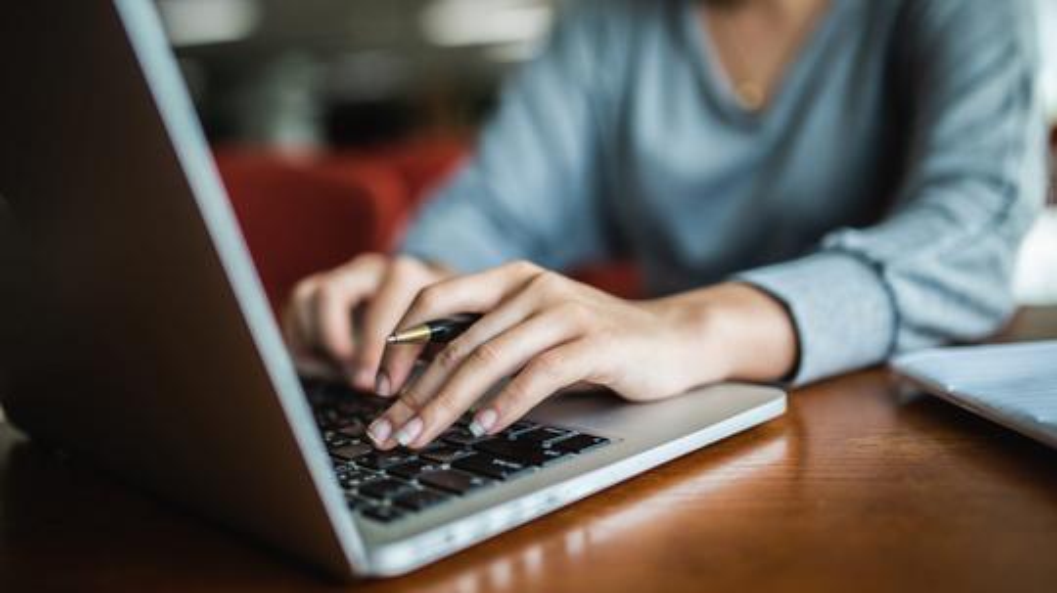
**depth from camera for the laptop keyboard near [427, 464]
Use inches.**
The estimated depth of the laptop keyboard near [427, 464] from the camera is 23.2 inches.

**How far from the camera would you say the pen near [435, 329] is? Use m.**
From where the picture was taken, the pen near [435, 329] is about 0.660 meters away.

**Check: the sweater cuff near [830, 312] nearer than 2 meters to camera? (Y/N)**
Y.

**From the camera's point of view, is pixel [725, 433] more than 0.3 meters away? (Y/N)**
Y.

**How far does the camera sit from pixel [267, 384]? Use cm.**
The camera sees pixel [267, 384] at a depth of 48.4 centimeters.

